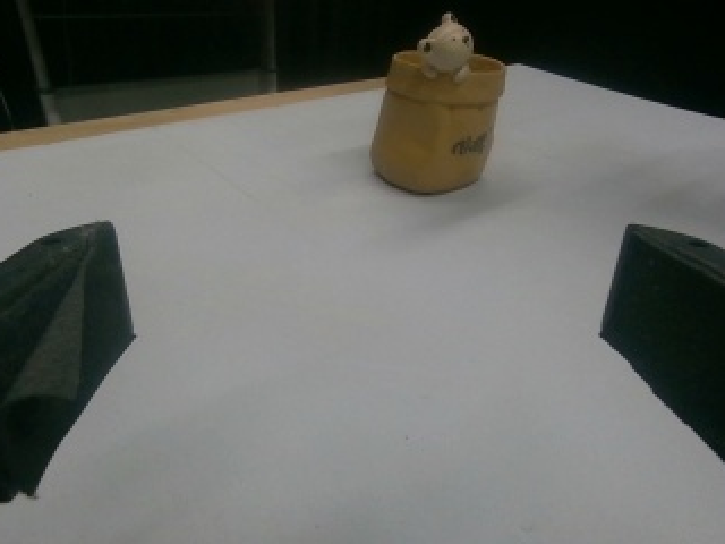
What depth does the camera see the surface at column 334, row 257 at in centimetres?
26.0 cm
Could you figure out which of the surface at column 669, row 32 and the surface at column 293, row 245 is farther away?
the surface at column 669, row 32
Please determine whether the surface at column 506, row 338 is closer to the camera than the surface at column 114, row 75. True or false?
true
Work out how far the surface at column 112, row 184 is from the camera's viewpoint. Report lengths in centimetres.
30.7 cm
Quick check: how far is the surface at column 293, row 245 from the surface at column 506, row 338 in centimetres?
11.9 cm
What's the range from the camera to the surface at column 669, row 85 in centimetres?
115.4 cm
